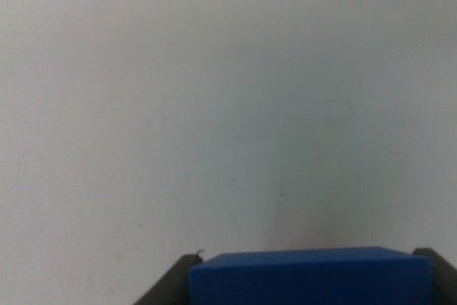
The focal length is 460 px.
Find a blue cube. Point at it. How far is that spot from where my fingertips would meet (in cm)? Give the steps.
Where the fingertips would meet: pixel (308, 289), depth ~ 11.9 cm
Blue cube: pixel (317, 300), depth ~ 10.0 cm
Ahead = object depth - fingertip depth = 10.0 - 11.9 = -1.9 cm
Right of the fingertips ~ 0.1 cm
Down from the fingertips ~ -0.3 cm
Distance = sqrt(ahead**2 + right**2 + down**2) = sqrt((-1.9)**2 + 0.1**2 + (-0.3)**2) = 1.9 cm
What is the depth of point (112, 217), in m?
0.267
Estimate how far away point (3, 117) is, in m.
0.272
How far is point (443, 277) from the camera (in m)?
0.099
